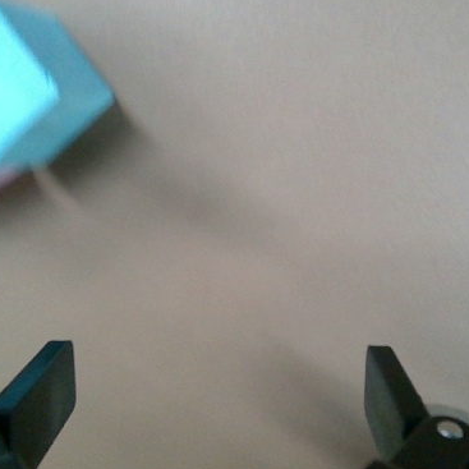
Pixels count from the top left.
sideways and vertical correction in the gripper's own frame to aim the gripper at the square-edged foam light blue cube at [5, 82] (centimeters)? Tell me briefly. It's 10.4 centimeters to the left and 10.3 centimeters up.
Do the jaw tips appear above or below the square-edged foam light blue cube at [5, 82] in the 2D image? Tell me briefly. The jaw tips appear below the square-edged foam light blue cube at [5, 82] in the 2D image.
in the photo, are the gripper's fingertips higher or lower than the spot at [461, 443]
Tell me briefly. In the photo, the gripper's fingertips appear higher than the spot at [461, 443].
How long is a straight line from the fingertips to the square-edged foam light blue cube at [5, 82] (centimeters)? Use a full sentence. The gap from the gripper tips to the square-edged foam light blue cube at [5, 82] is around 16.3 centimeters.
